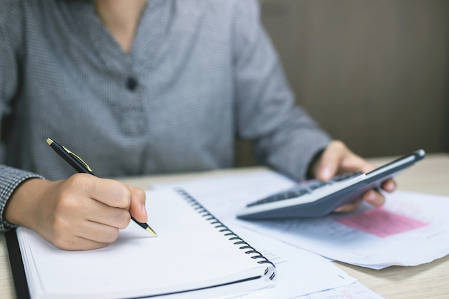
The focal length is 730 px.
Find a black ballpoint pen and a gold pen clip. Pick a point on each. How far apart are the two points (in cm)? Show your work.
Black ballpoint pen: pixel (85, 170), depth ≈ 65.4 cm
Gold pen clip: pixel (77, 158), depth ≈ 65.3 cm
Difference in the image plane ≈ 1.3 cm
Depth difference = 65.4 - 65.3 = 0.1 cm
Straight-line distance = √(difference in the image plane² + depth difference²) = √(1.3² + 0.1²) = 1.3 cm
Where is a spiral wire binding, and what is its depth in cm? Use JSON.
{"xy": [227, 231], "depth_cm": 66.2}
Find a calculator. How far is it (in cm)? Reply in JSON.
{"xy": [324, 192], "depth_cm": 69.2}
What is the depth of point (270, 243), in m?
0.68
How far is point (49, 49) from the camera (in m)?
0.93
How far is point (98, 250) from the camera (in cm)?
62.8
